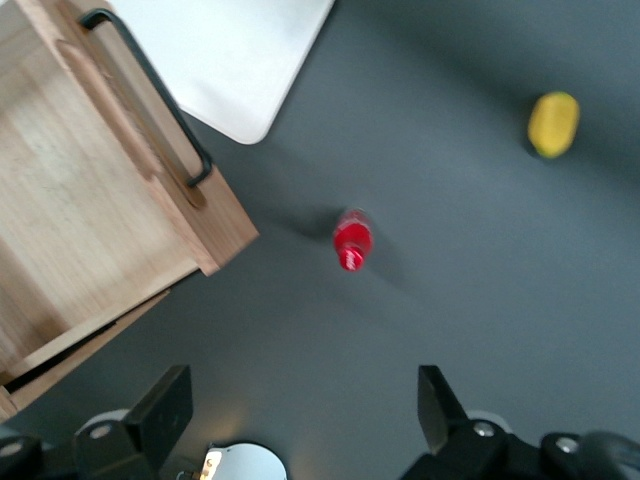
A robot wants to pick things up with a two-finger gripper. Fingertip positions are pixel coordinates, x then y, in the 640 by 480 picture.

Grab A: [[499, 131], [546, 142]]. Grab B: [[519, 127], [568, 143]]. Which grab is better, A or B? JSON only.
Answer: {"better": "B", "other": "finger_hits_object"}

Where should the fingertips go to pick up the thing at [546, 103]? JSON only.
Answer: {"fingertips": [[546, 157], [553, 91]]}

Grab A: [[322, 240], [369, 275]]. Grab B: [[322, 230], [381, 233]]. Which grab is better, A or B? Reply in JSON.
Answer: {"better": "A", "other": "slips"}

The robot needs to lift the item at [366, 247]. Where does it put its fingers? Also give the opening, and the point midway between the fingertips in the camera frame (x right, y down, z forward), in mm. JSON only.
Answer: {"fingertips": [[321, 246], [380, 247]], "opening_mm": 71, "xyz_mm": [32, 8, 466]}

